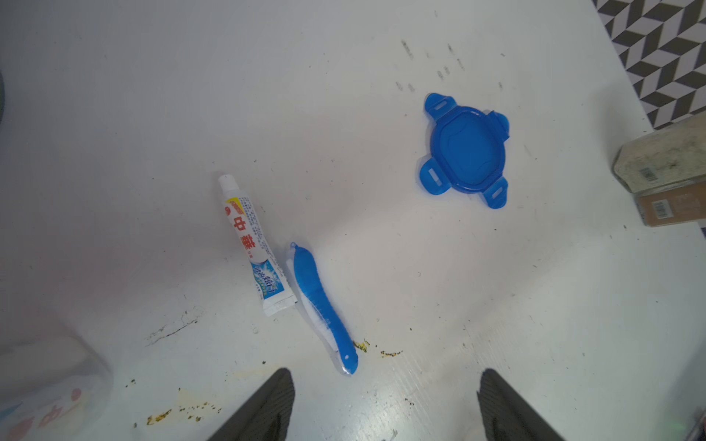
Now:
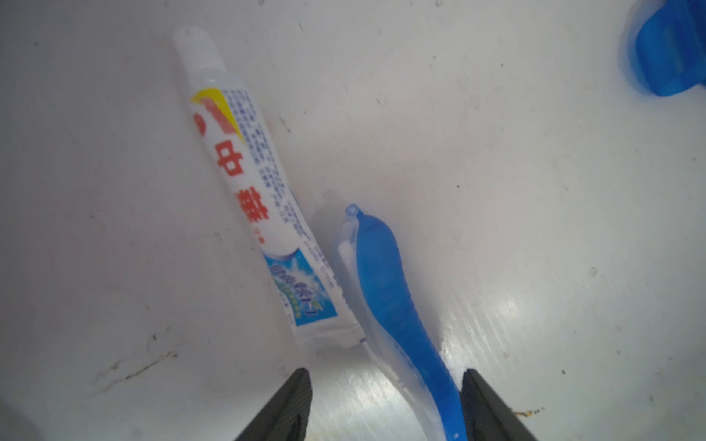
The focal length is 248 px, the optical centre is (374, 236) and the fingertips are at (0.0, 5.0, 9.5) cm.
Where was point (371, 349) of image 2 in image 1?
[300, 307]
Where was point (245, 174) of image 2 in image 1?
[246, 229]
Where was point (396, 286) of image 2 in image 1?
[313, 279]
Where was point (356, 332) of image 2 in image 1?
[293, 298]
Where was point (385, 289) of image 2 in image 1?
[308, 280]
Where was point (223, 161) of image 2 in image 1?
[236, 225]
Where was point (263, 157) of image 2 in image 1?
[254, 223]
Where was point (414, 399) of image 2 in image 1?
[323, 337]
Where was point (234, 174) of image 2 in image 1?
[241, 229]
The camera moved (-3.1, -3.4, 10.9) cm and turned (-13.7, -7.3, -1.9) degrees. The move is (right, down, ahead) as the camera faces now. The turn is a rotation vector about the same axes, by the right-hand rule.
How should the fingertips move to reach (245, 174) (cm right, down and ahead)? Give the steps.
In image 1: (246, 229)
Lens distortion: small
Without the rotation = (246, 229) rotated by (13.7, 7.3, 1.9) degrees = (281, 166)
Shift in x = 281 − 245 = 36 px
Pixels from centre = 281 − 374 = -93 px
Depth = (focal length × move right − pixels from centre × move ahead) ÷ shift = (248 × (-3.1) − (-93) × 10.9) ÷ 36 = (-768.8 − (-1013.7)) ÷ 36 = 244.9 ÷ 36 = 6.8 cm
Right of the camera = (x − centre x) × depth ÷ focal length = (245 − 374) × 6.8 ÷ 248 = -3.5 cm
Down from the camera = (y − centre y) × depth ÷ focal length = (174 − 236) × 6.8 ÷ 248 = -1.7 cm
From the fingertips = (right, down, depth) − fingertips = (-3.5, -1.7, 6.8) − (0.0, 5.0, 9.5) = (-3.5, -6.7, -2.7) cm
Is that point where the fingertips would close? no
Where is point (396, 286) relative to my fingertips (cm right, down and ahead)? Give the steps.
In image 1: (313, 279)
Lens distortion: small
Without the rotation = (313, 279) rotated by (13.7, 7.3, 1.9) degrees = (346, 217)
Shift in y = 217 − 286 = -69 px
Pixels from centre = 217 − 236 = -19 px
Depth = (focal length × move down − pixels from centre × move ahead) ÷ shift = (248 × (-3.4) − (-19) × 10.9) ÷ (-69) = (-843.2 − (-207.1)) ÷ (-69) = -636.1 ÷ (-69) = 9.2 cm
Right of the camera ≈ 0.8 cm
Down from the camera ≈ 1.7 cm
From the fingertips = (right, down, depth) − fingertips = (0.8, 1.7, 9.2) − (0.0, 5.0, 9.5) = (0.8, -3.3, -0.3) cm
Is that point where the fingertips would close? no
